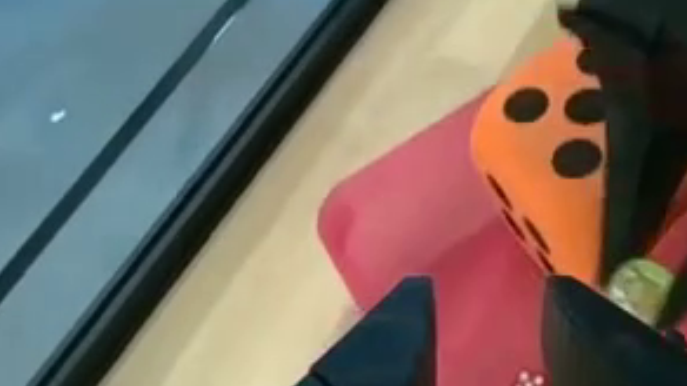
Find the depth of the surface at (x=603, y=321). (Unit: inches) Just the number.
3
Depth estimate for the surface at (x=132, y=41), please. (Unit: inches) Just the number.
79
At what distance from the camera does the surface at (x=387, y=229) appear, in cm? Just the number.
38
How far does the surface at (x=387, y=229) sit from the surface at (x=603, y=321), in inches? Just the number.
11
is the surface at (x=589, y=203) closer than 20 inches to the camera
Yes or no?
Yes.
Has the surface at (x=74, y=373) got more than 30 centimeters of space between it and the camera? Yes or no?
Yes.
